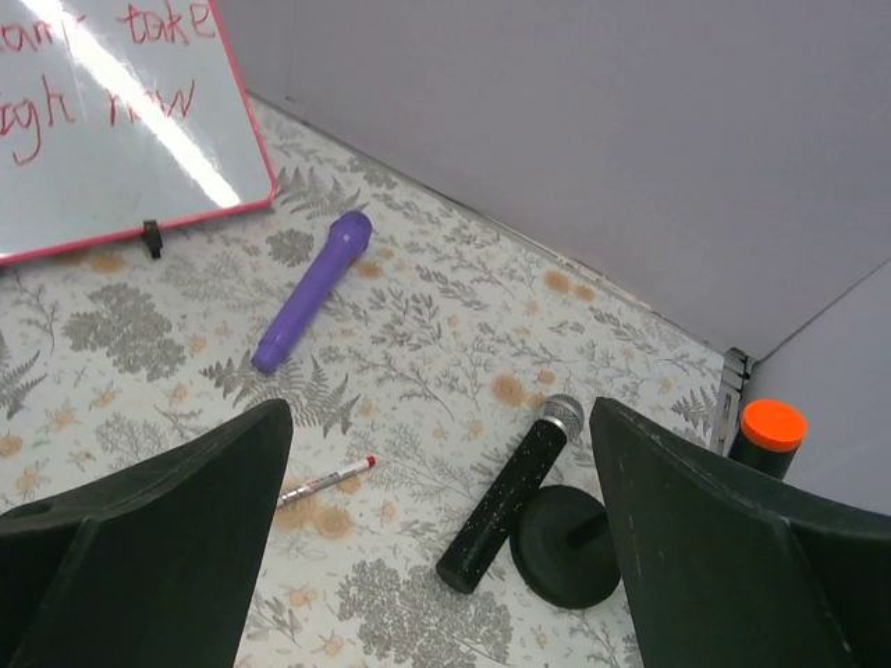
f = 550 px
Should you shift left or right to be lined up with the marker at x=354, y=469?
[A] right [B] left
[B]
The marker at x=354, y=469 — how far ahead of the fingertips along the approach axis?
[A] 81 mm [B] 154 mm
[B]
